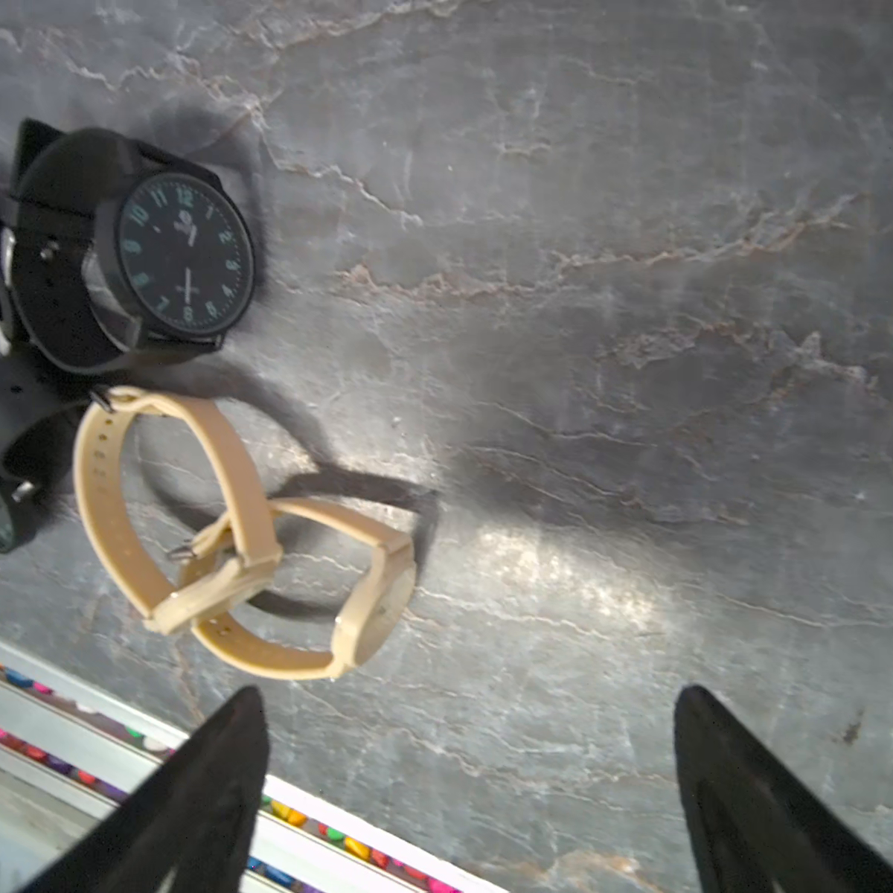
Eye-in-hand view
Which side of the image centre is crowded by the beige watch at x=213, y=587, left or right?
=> left
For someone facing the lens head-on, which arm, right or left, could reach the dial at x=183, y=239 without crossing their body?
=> right
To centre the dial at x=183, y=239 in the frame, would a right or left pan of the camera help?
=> left
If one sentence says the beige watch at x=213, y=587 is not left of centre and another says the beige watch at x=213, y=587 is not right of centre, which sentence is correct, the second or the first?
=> the second
